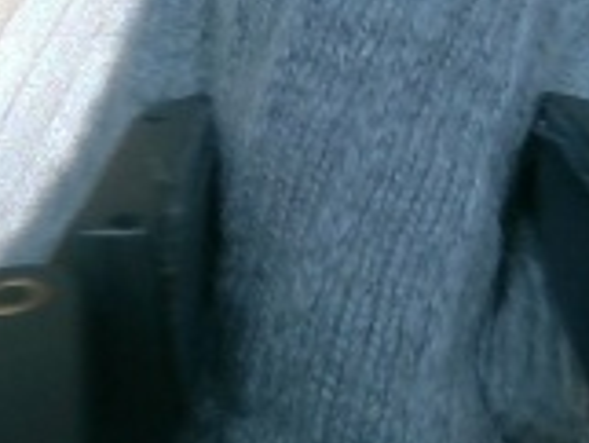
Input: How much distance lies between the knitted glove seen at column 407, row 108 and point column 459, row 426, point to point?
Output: ~36 millimetres.
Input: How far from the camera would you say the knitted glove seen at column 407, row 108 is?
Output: ~93 millimetres.
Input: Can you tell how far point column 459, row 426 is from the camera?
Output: ~87 millimetres.
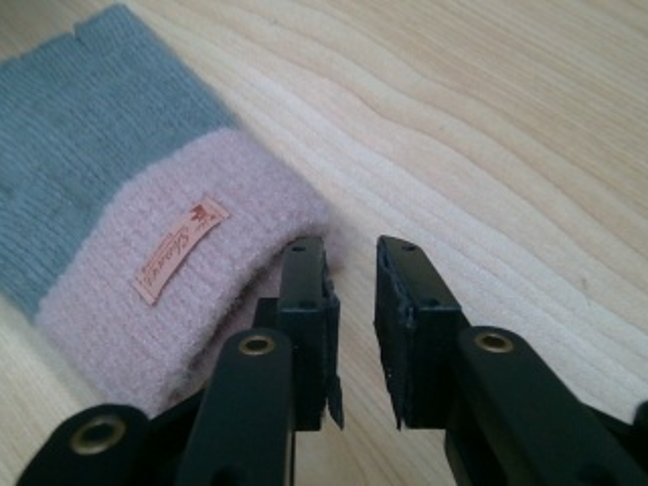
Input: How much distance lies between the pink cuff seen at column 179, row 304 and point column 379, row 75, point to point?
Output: ~127 millimetres.
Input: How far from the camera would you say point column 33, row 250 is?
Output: ~143 millimetres.
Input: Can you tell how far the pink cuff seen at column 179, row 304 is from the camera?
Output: ~114 millimetres.
